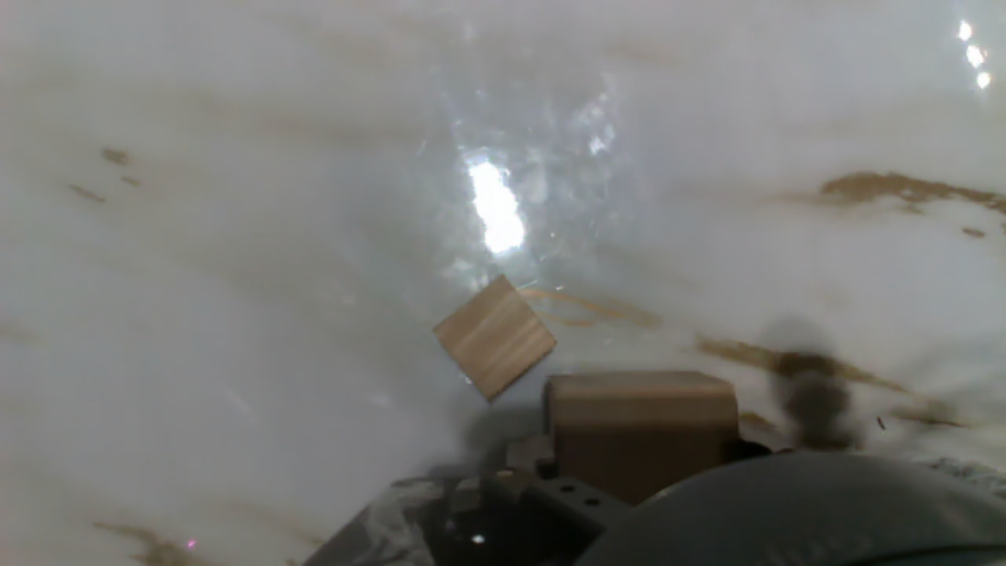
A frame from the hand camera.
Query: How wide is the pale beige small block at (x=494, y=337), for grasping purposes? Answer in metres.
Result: About 0.029 m.
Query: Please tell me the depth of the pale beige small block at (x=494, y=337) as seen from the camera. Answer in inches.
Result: 9.1 in, roughly.
